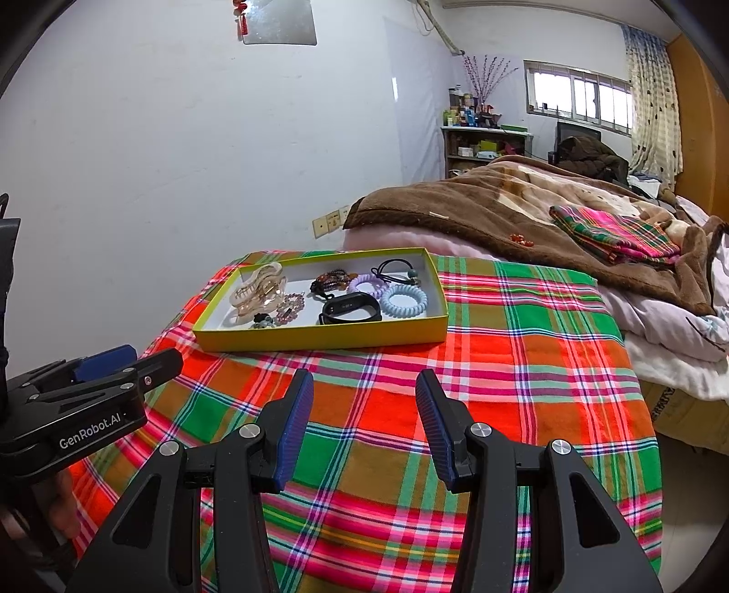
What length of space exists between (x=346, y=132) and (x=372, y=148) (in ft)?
0.762

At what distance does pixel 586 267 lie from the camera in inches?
15.12

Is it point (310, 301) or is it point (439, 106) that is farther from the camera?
point (439, 106)

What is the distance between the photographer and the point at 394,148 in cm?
152.7

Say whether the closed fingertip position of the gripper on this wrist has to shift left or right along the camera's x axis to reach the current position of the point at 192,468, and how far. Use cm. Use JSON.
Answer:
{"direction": "left", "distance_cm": 5.1}

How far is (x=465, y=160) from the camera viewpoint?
78.81 inches

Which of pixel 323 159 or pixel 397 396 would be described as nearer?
pixel 397 396

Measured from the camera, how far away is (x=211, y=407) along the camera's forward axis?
0.227 metres

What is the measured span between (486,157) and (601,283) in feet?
6.390

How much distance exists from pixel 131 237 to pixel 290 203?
2.206 ft

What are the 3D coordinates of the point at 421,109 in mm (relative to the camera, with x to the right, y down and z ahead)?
(415, -1402, 1617)

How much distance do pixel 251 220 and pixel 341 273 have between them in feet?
2.585

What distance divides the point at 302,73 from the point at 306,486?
4.451ft

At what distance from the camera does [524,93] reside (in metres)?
1.583

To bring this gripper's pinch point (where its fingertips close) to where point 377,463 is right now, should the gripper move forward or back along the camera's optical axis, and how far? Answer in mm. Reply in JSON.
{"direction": "forward", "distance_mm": 48}

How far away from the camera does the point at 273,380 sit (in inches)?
9.93

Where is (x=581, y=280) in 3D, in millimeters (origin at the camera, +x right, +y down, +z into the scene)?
(315, -37, 314)

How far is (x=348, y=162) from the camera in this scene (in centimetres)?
128.8

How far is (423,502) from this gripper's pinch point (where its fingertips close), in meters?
0.101

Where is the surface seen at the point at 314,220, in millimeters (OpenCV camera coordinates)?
(-224, -397, 1247)

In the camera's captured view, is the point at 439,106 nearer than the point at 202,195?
No

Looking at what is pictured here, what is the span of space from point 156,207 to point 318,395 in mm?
859

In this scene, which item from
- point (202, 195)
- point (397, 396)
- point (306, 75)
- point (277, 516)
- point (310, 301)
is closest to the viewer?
point (277, 516)

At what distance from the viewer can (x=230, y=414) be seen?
0.725ft

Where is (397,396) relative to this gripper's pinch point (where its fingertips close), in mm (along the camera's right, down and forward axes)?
(27, 38, 94)

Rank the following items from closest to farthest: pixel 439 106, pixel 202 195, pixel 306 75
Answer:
1. pixel 202 195
2. pixel 306 75
3. pixel 439 106

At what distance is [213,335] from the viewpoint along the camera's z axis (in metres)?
0.271
